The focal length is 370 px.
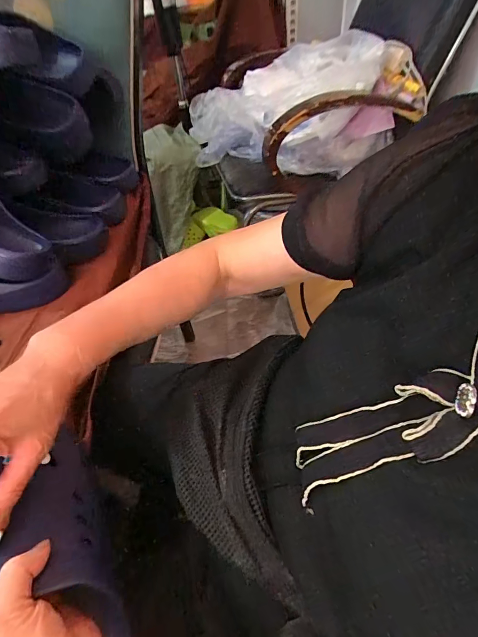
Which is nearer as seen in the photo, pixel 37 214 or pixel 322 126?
pixel 37 214

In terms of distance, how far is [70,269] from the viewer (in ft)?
1.895

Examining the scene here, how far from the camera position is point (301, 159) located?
3.552 feet

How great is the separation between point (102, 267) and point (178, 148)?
992 mm

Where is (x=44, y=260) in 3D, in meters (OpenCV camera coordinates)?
(-0.262, -0.078, 0.502)

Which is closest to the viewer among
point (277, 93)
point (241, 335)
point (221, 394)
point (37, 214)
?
point (221, 394)

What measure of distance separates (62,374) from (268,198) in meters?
0.979

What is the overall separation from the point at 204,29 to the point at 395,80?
167.1cm

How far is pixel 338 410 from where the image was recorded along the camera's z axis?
0.829 ft

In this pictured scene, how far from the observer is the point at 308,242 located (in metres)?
0.330

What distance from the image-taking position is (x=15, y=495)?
26.7cm

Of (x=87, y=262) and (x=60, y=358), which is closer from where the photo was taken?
(x=60, y=358)

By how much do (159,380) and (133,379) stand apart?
34 mm

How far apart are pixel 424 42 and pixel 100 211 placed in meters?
0.988

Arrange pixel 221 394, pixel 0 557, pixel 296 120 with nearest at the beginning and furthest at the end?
1. pixel 0 557
2. pixel 221 394
3. pixel 296 120

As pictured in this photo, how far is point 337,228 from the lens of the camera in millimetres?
315

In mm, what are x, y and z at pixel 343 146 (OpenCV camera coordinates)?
(292, -482, 1046)

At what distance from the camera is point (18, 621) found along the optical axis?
0.221 metres

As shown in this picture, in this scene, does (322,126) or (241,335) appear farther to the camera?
(241,335)

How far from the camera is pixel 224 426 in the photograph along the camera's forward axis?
1.109 feet

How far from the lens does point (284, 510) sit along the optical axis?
0.902 feet

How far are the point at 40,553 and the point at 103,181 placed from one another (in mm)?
647

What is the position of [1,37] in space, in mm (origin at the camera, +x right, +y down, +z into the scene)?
(-307, -363, 483)
